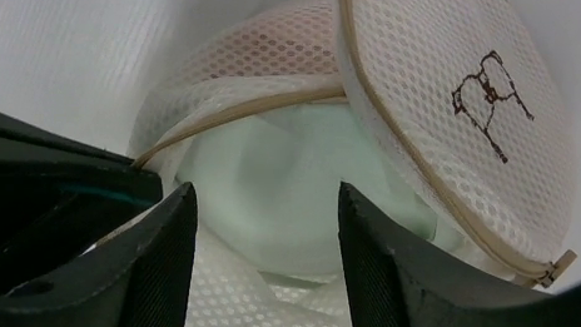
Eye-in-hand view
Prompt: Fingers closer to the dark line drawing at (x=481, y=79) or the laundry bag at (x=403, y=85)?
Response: The laundry bag

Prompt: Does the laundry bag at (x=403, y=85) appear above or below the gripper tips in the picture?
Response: Above

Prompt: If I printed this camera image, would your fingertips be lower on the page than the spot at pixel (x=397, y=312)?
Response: No

